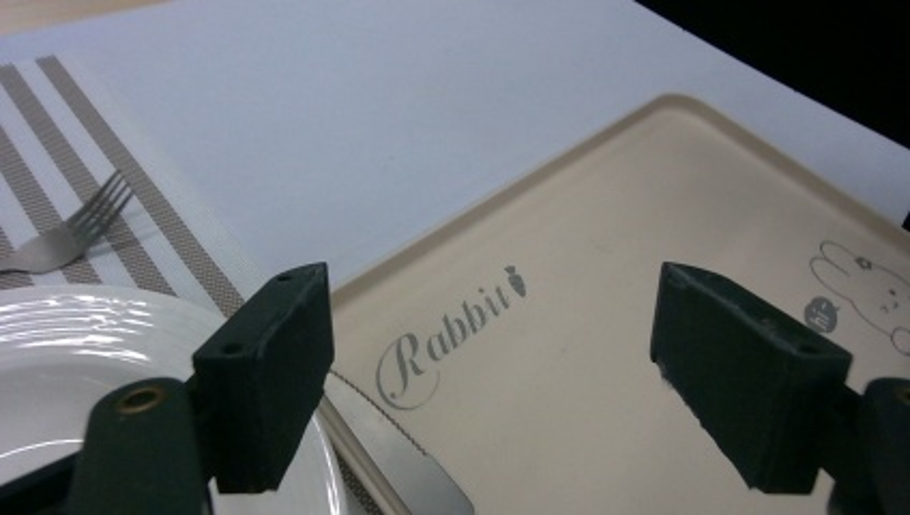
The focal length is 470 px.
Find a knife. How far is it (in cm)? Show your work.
Position in the image: (408, 483)
Endpoints: (362, 482), (407, 436)
Span in the image = √((407 - 362)² + (482 - 436)²) = 64 px
True span ≈ 2.5 cm
Distance = focal length × true span / span in the image = 470 × 2.5 / 64 = 18.4 cm
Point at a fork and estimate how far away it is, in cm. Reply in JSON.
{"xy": [59, 245], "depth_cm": 22.8}
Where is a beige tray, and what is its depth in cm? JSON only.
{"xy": [539, 404], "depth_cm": 22.0}
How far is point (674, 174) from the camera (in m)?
0.339
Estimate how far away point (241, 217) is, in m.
0.257
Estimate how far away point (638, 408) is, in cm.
22.7
